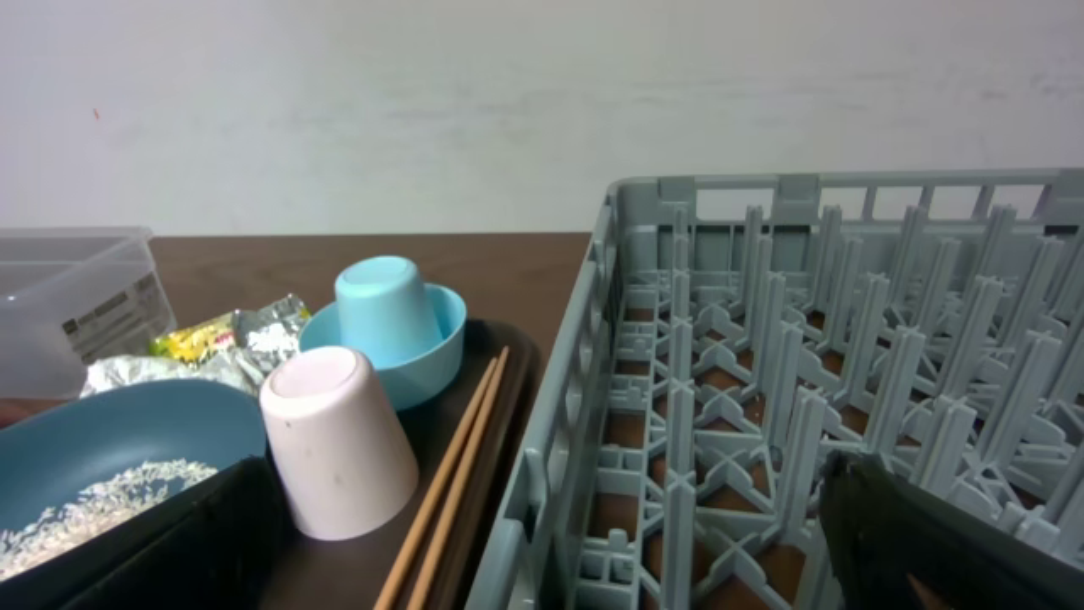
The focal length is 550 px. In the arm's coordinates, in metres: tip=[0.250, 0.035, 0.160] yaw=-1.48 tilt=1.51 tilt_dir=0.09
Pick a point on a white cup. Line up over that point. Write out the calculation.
White cup: at (339, 443)
Spot straight below the gripper: below the image
Gap right in the image ~ -0.109 m
Gap up in the image ~ 0.134 m
Image right, in the arm's axes = (cos(yaw), sin(yaw)) = (cos(-1.48), sin(-1.48)) = (0.091, -0.996)
Image up, in the arm's axes = (-sin(yaw), cos(yaw)) = (0.996, 0.091)
Move = gap right * image right + gap up * image up = -0.109 * (0.091, -0.996) + 0.134 * (0.996, 0.091) = (0.124, 0.121) m
New position = tip + move = (0.250, 0.035) + (0.124, 0.121) = (0.374, 0.156) m
Length of the move = sqrt(0.124**2 + 0.121**2) = 0.173 m
Lined up to begin with (within 0.02 m)? 0.173 >= 0.02, so no
